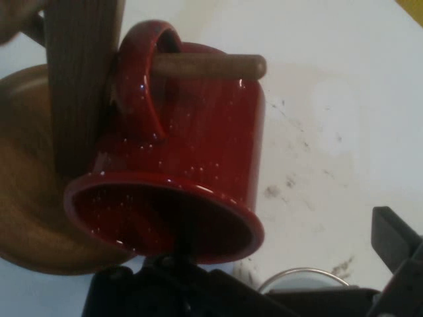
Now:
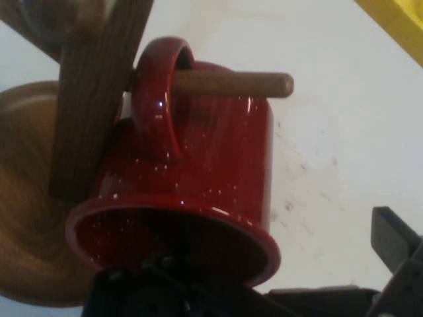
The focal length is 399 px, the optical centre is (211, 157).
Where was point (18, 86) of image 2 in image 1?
[26, 68]
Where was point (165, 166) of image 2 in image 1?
[150, 145]
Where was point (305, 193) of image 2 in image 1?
[307, 170]
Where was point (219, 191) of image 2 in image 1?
[201, 169]
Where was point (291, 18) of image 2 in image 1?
out of view
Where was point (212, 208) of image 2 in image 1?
[192, 185]
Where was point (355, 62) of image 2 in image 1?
[367, 37]
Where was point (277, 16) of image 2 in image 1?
out of view
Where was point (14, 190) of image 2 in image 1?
[24, 167]
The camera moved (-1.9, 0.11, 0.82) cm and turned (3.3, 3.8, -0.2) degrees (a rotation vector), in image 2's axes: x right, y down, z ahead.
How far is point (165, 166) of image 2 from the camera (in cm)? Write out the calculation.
Same point in image 1: (150, 145)
Lens distortion: small
Without the rotation = (150, 145) rotated by (-3.3, -3.8, 0.2) degrees = (123, 168)
Disparity in x = 123 - 165 = -42 px
Pixels from centre = 123 - 211 = -88 px
Depth = (focal length · move right - pixels from centre · move ahead) / disparity = (399 · (-1.9) - (-88) · 0.82) / (-42) = (-758.1 - (-72.16)) / (-42) = -685.94 / (-42) = 16.3 cm
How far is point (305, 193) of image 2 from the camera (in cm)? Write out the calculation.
Same point in image 1: (307, 170)
Lens distortion: small
Without the rotation = (307, 170) rotated by (-3.3, -3.8, 0.2) degrees = (280, 193)
Disparity in x = 280 - 305 = -25 px
Pixels from centre = 280 - 211 = 69 px
Depth = (focal length · move right - pixels from centre · move ahead) / disparity = (399 · (-1.9) - 69 · 0.82) / (-25) = (-758.1 - 56.58) / (-25) = -814.68 / (-25) = 32.6 cm
